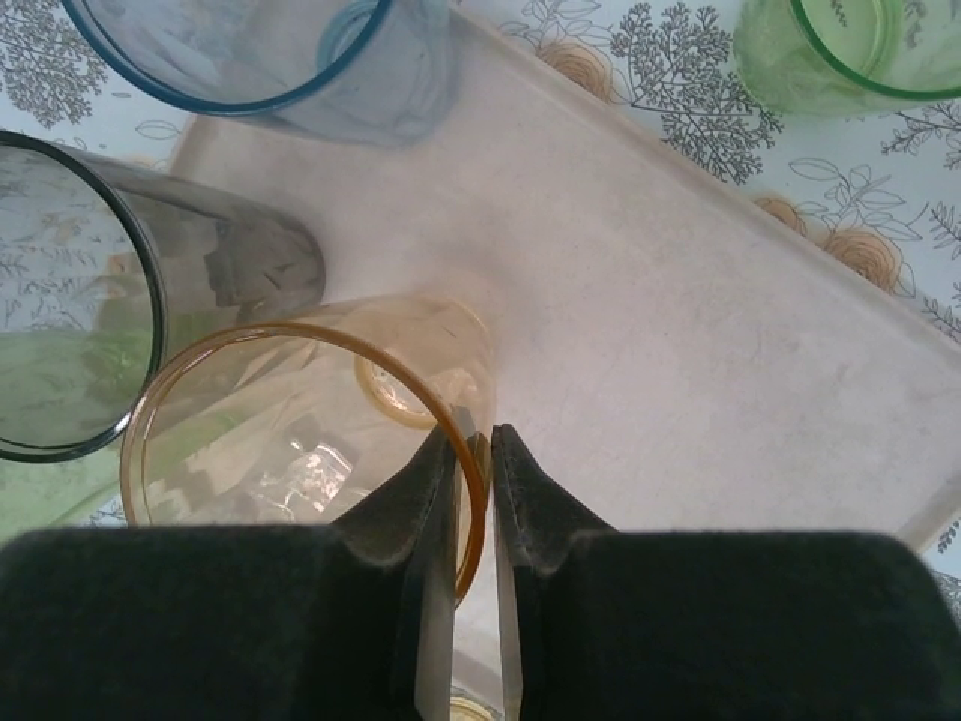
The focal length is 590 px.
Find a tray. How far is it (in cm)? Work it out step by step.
Location: (701, 374)
Endpoints: (362, 146), (933, 535)
Span in the image = sqrt((933 - 362)^2 + (535 - 146)^2) = 691 px
True span: about 31.2 cm
Distance from the camera = focal length * true span / span in the image = 590 * 31.2 / 691 = 26.6 cm
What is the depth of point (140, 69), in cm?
13.2
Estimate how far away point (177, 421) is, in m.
0.14
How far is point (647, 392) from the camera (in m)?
0.27
